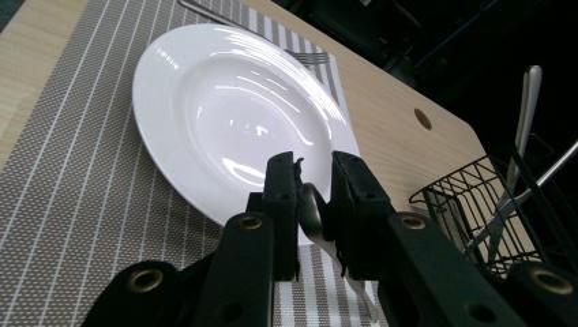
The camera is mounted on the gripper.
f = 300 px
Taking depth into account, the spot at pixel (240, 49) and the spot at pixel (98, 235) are 197 mm apart.
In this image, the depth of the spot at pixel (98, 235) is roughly 170 mm.
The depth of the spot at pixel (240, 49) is 280 mm.
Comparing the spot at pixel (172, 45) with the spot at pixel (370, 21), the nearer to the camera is the spot at pixel (172, 45).
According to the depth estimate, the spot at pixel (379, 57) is 1204 mm from the camera.
